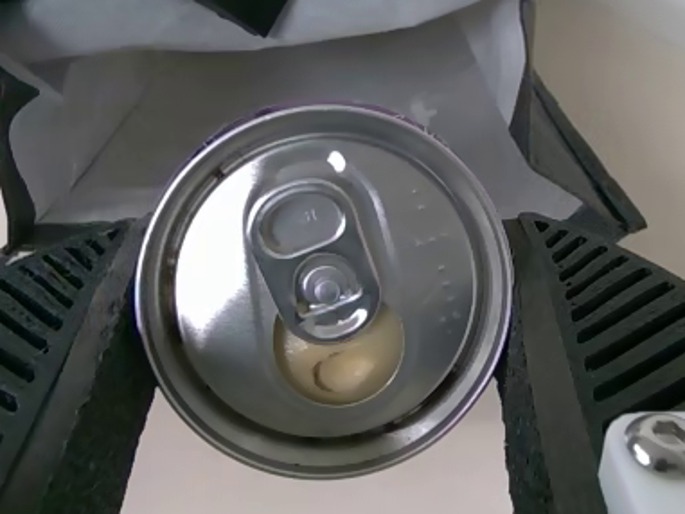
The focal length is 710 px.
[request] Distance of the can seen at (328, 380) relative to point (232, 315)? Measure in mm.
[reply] Estimated: 16mm.
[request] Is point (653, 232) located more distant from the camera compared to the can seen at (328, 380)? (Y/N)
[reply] Y
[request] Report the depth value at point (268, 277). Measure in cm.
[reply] It's about 10.0cm away.
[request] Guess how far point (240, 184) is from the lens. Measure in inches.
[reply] The depth is 4.0in.
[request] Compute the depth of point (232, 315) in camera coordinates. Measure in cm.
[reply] About 10.3cm.
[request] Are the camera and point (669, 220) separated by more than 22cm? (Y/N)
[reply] Y
